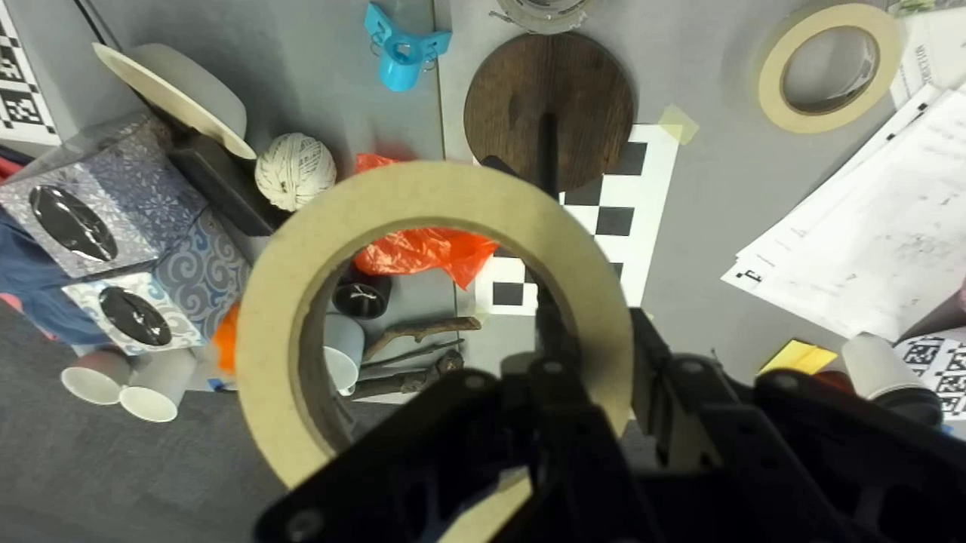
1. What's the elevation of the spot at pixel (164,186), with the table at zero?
About 3in.
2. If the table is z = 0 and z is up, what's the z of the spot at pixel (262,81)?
About 0in.
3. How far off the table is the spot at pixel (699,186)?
About 0in.
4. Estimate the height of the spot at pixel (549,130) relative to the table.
About 2in.
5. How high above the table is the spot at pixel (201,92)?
About 3in.
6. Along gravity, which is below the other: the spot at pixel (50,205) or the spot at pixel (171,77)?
The spot at pixel (171,77).
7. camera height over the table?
About 22in.
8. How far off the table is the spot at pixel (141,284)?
About 5in.
